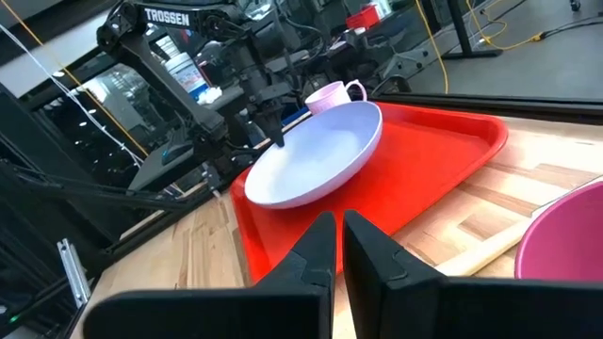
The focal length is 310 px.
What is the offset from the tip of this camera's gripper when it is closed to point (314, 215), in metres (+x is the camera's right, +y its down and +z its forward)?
(-0.001, 0.046, 0.335)

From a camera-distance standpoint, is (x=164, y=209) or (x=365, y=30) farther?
(x=365, y=30)

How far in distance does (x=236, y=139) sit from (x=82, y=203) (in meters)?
0.509

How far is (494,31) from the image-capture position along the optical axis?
357.9cm

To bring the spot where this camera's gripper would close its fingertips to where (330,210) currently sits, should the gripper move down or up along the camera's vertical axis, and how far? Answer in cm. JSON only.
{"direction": "down", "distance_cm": 3.7}

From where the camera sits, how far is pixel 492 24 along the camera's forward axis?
3.805 meters

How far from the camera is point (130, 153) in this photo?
12.405 feet

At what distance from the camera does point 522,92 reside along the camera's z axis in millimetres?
2307

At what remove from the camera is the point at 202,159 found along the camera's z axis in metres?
0.722

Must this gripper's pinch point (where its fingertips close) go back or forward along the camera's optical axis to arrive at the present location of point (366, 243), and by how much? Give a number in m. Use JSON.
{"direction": "back", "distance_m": 0.033}

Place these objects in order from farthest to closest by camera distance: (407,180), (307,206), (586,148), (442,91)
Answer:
(442,91) → (307,206) → (407,180) → (586,148)

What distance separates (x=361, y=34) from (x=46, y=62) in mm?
3513

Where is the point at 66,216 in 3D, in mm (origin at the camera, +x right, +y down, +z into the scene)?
(-543, 102, 681)

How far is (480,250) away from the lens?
25.6 centimetres

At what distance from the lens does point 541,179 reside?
11.66 inches

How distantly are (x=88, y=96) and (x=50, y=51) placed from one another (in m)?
0.594

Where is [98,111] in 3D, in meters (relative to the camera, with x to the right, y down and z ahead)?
(-2.502, -0.710, 3.624)

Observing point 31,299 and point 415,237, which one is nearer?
point 415,237

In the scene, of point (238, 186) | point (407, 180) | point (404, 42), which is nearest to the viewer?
point (407, 180)

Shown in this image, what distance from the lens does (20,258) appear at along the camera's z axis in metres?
2.706

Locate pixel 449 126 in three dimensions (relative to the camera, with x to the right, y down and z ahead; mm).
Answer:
(208, -65, 446)

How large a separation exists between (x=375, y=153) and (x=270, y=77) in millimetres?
237

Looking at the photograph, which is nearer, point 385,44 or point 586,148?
point 586,148

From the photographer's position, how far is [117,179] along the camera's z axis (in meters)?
3.790

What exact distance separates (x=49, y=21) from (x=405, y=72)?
168.67 inches

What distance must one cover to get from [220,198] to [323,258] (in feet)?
2.232

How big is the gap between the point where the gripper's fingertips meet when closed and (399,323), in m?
0.057
